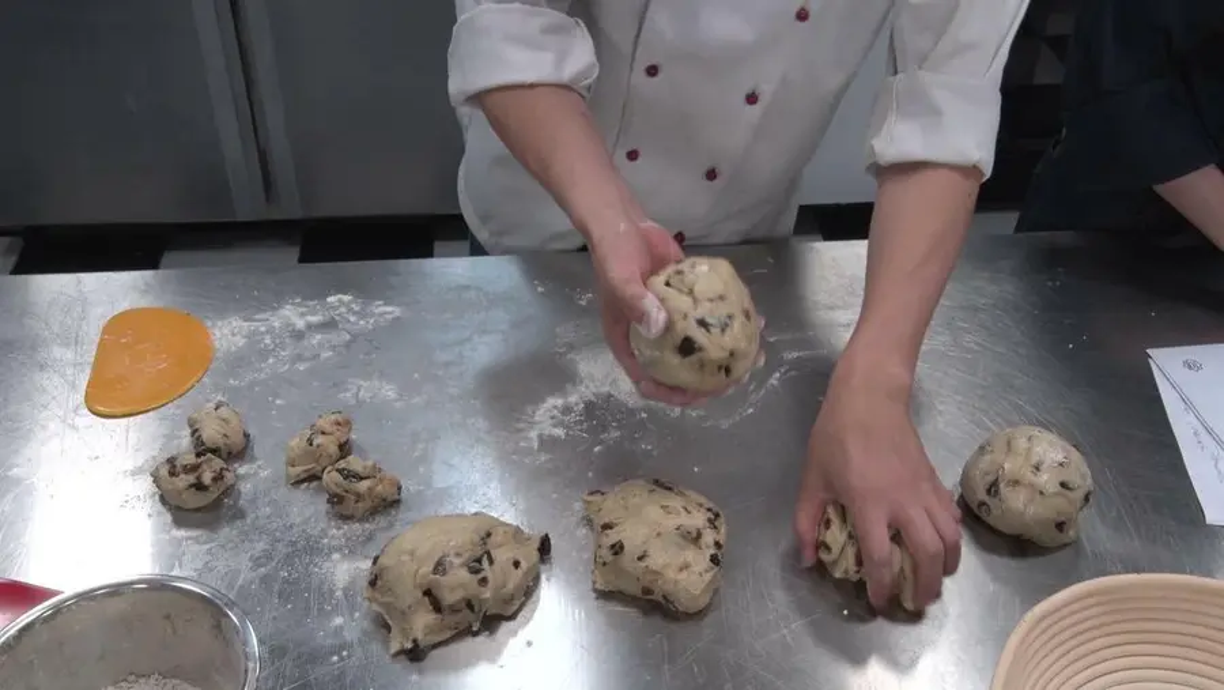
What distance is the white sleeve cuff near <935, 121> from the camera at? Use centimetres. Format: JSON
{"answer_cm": 150.0}
